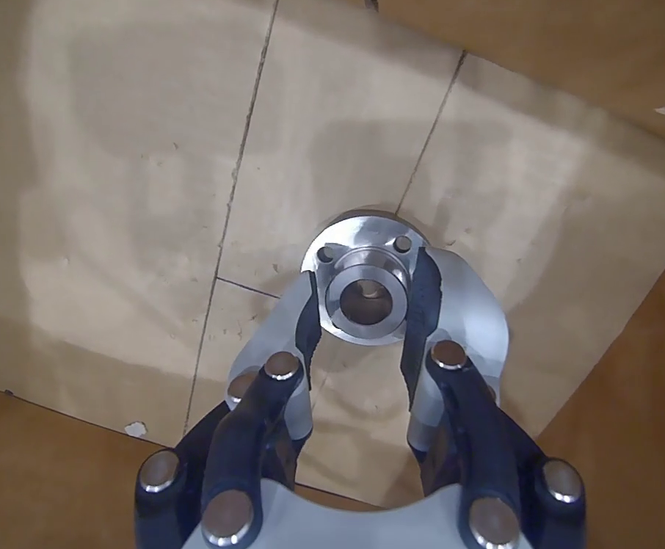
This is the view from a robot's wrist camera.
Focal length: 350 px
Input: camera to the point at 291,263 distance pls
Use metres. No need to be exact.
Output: 0.15 metres from the camera.
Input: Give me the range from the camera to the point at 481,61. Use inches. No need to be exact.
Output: 4 inches from the camera.
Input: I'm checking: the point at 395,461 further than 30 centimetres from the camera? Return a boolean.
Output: False
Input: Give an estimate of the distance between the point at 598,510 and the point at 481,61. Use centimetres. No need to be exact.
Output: Estimated: 18 centimetres.
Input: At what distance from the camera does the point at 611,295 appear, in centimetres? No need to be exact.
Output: Estimated at 13 centimetres.
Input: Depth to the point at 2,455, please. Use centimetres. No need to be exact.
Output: Looks like 18 centimetres.
